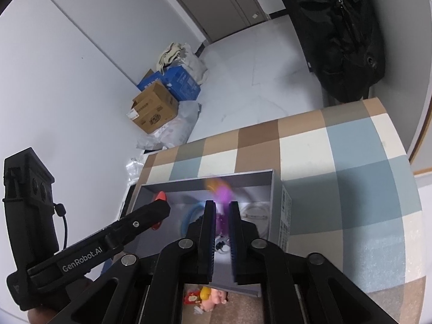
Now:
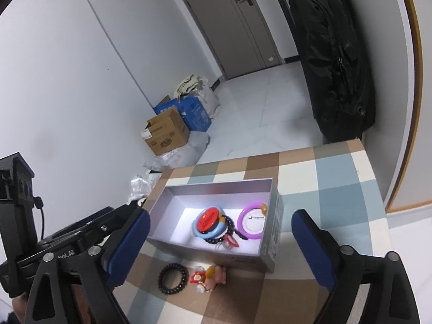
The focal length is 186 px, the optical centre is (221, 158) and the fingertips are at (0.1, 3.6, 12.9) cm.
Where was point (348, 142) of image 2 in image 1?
[365, 103]
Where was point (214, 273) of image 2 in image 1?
[210, 294]
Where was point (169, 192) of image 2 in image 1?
[148, 191]
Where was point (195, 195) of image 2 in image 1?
[179, 192]
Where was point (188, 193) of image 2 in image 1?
[170, 189]
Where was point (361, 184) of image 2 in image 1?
[389, 162]
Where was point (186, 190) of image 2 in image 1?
[167, 187]
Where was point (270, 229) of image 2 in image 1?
[277, 238]
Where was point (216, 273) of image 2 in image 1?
[212, 294]
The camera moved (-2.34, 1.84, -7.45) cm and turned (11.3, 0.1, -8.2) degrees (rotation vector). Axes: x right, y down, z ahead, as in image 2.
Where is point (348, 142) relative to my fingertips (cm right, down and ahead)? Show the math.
Match in image 1: (365, 103)
Lens distortion: too large to triangulate
Estimated depth ≈ 26.5 cm
Right of the camera ≈ 21.8 cm
Down from the camera ≈ -2.7 cm
From the fingertips = (right, down, depth) - fingertips = (21.8, -2.7, 26.5) - (0.1, 3.6, 12.9) = (21.7, -6.3, 13.6) cm
Between the fingers? no
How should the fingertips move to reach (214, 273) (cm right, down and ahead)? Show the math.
Match in image 1: (210, 294)
Lens distortion: too large to triangulate
Estimated depth ≈ 19.2 cm
Right of the camera ≈ -0.9 cm
Down from the camera ≈ 13.7 cm
From the fingertips = (right, down, depth) - fingertips = (-0.9, 13.7, 19.2) - (0.1, 3.6, 12.9) = (-1.0, 10.1, 6.3) cm
Between the fingers? no
